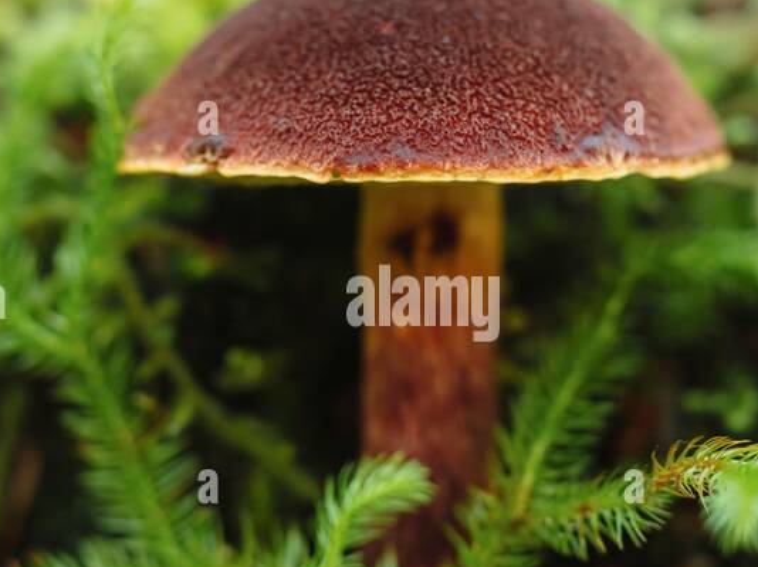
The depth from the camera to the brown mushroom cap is 12.2 cm.
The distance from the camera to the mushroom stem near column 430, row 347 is 15.1 cm.
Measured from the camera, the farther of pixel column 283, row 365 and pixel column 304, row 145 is pixel column 283, row 365.
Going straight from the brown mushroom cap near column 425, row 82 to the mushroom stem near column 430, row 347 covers 3.7 cm.
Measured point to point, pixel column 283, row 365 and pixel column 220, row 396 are 0.9 cm apart.
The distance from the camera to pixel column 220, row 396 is 17.0 cm.
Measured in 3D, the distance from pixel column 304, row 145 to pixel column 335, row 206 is 5.0 cm.
